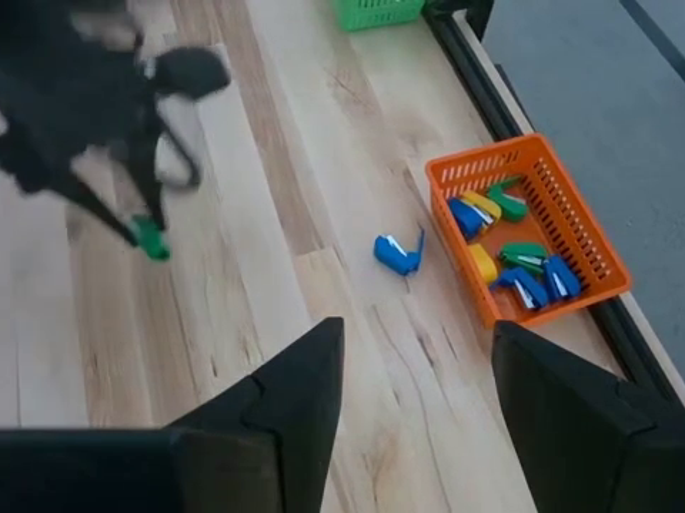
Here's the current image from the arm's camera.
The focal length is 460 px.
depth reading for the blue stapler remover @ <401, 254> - 38.6 centimeters
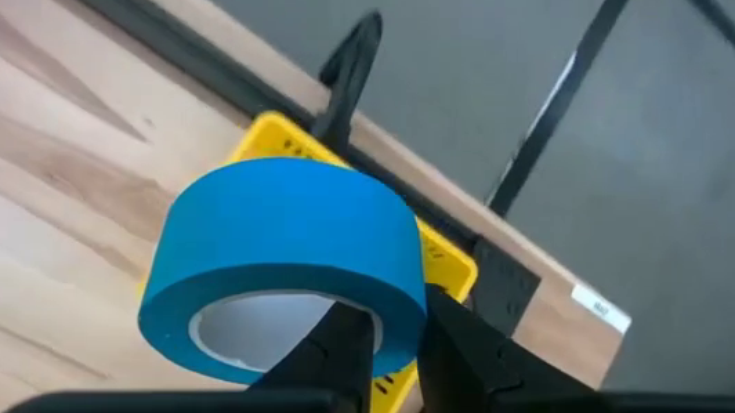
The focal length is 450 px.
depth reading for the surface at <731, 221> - 166.0 centimeters
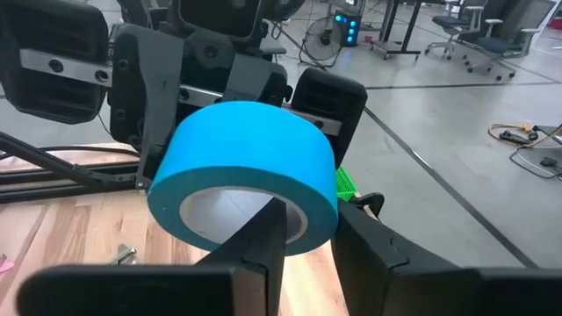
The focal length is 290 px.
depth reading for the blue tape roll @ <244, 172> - 7.1 centimeters
